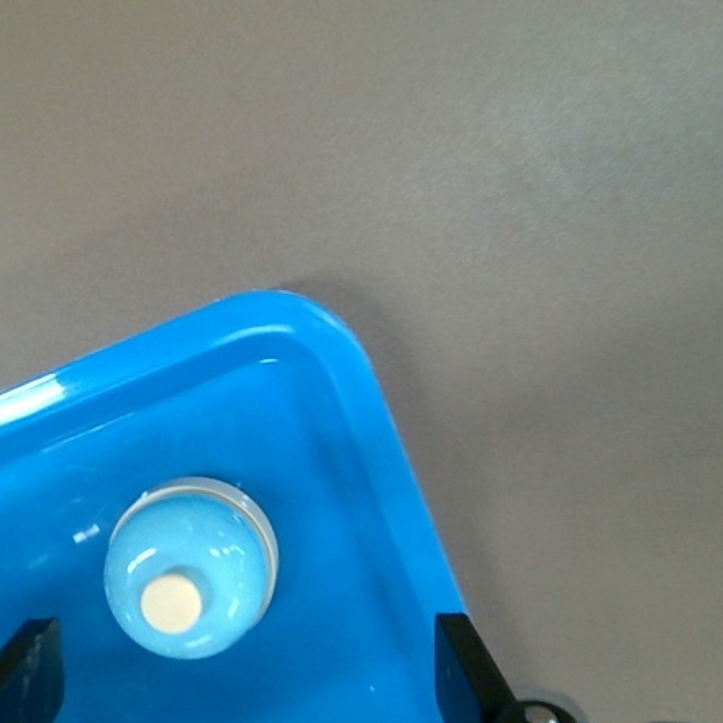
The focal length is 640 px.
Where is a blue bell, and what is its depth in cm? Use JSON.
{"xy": [182, 566], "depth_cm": 21.0}
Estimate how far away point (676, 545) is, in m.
0.241
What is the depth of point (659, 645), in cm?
24.6
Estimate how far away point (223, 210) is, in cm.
23.6
